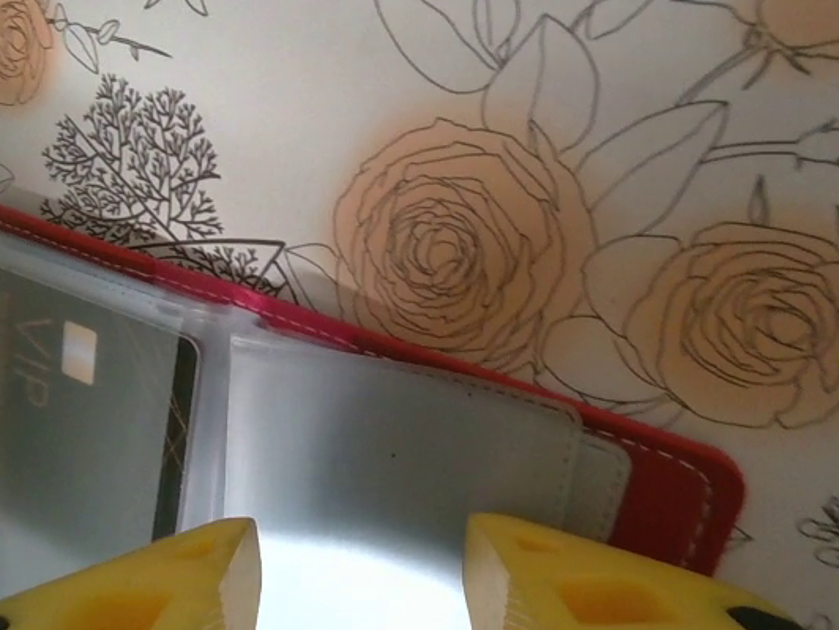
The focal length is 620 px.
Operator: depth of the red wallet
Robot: 8.3 cm
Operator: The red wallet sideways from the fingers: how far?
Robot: right by 4.3 cm
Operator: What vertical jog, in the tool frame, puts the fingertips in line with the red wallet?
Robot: up by 1.4 cm
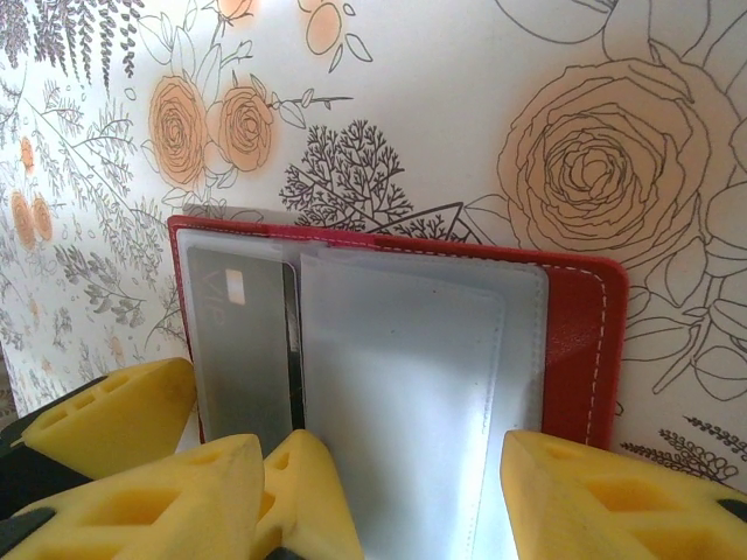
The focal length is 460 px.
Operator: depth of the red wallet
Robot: 8.8 cm
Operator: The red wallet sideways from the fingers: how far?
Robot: right by 4.0 cm
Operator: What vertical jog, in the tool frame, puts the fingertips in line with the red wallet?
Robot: up by 3.1 cm
